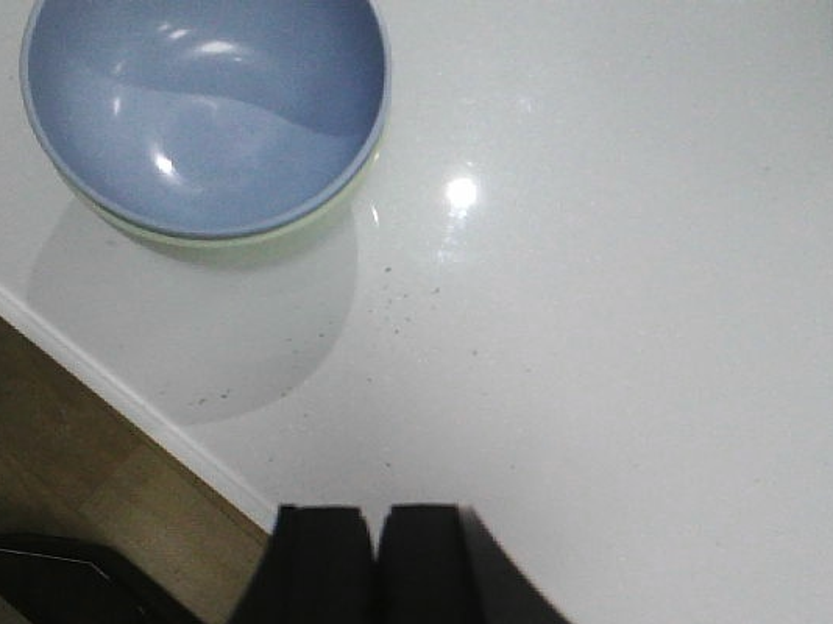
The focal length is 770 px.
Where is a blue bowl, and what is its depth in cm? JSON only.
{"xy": [203, 102], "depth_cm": 34.1}
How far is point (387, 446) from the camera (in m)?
0.312
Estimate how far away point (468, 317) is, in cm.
33.2
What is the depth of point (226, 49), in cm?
34.1
